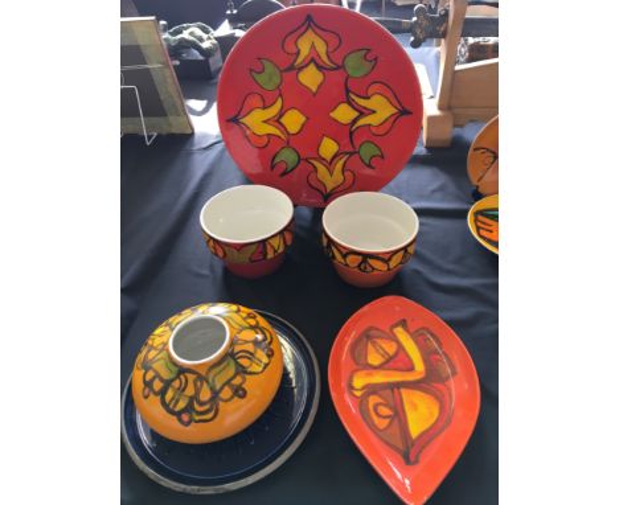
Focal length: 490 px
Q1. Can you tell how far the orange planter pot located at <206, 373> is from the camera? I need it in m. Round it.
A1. Looks like 0.58 m.

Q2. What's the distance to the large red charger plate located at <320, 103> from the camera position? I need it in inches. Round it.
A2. 32 in, roughly.

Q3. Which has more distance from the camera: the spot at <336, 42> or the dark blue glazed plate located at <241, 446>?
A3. The spot at <336, 42> is further away.

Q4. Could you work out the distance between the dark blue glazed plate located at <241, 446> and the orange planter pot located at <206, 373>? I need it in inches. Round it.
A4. Approximately 5 in.

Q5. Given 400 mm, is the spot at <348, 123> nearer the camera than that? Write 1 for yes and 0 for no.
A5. 0

